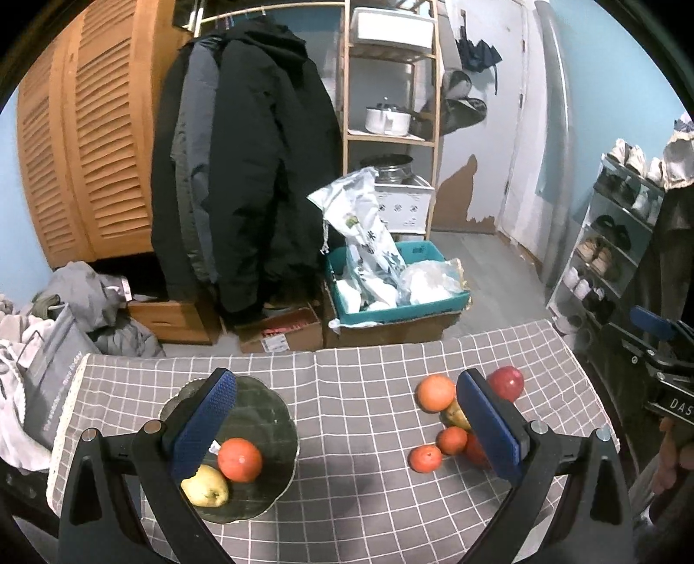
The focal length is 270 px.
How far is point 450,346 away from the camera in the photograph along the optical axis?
489 mm

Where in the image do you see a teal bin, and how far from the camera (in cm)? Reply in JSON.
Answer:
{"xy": [399, 303], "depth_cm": 67.9}

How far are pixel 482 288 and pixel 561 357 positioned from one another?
0.892m

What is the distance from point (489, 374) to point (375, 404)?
0.242 m

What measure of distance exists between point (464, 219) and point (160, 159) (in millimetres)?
1866

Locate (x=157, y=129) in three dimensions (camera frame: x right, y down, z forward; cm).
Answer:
(-45.7, -39.8, 43.4)

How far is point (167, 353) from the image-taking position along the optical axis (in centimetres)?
88.1

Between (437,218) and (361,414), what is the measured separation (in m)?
1.654

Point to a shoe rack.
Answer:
[607, 242]

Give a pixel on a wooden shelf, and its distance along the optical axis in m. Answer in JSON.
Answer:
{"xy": [390, 139], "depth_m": 0.708}

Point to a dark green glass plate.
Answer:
(260, 411)

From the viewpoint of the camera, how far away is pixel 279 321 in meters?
0.890

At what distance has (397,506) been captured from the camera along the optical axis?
275 millimetres

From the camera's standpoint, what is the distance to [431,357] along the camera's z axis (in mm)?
478

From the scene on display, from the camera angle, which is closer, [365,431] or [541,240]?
[365,431]

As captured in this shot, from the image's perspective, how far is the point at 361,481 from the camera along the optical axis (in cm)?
30.4

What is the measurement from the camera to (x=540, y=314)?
1.128 metres

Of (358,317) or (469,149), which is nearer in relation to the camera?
(358,317)

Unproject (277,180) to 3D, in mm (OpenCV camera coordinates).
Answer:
(-163, -273, 591)

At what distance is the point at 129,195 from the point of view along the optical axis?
0.534m

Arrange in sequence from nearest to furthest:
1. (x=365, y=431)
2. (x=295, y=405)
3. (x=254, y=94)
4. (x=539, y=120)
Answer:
(x=365, y=431) → (x=295, y=405) → (x=254, y=94) → (x=539, y=120)

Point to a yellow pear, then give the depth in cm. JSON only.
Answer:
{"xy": [204, 485], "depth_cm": 24.2}
